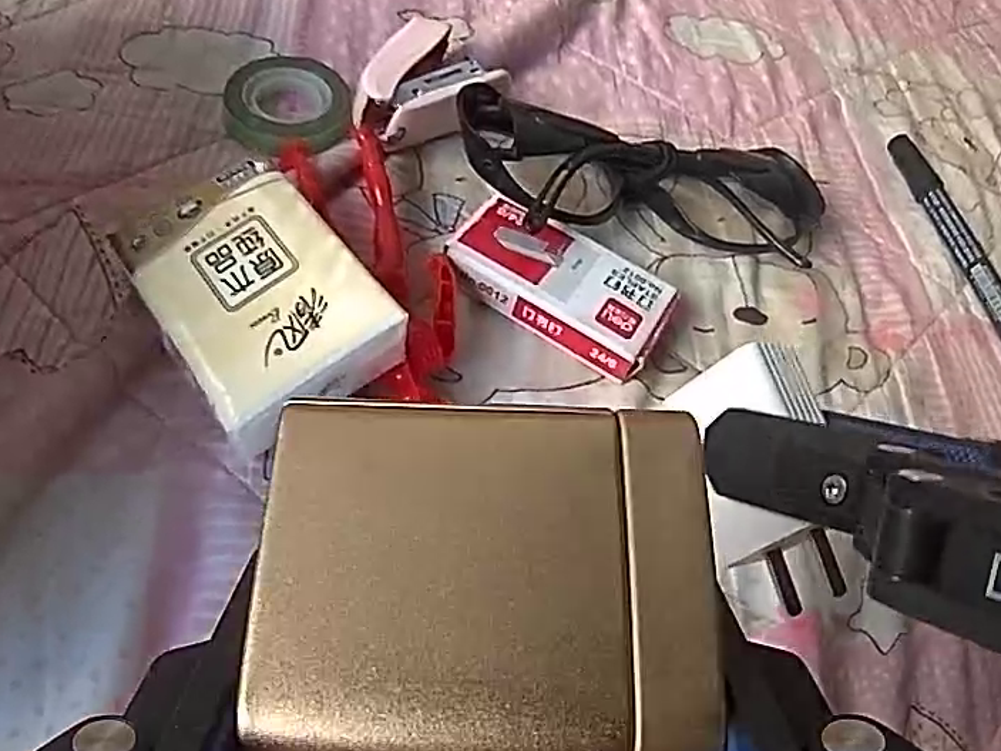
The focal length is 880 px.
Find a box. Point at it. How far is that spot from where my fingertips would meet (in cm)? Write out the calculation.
Where the fingertips would meet: at (473, 571), depth ~ 13.1 cm
Box: at (560, 282), depth ~ 27.6 cm
Ahead = object depth - fingertip depth = 27.6 - 13.1 = 14.5 cm
Right of the fingertips ~ 2.7 cm
Down from the fingertips ~ -5.4 cm
Distance = sqrt(ahead**2 + right**2 + down**2) = sqrt(14.5**2 + 2.7**2 + (-5.4)**2) = 15.7 cm
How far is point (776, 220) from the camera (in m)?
0.339
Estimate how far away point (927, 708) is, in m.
0.224
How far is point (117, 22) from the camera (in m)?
0.337
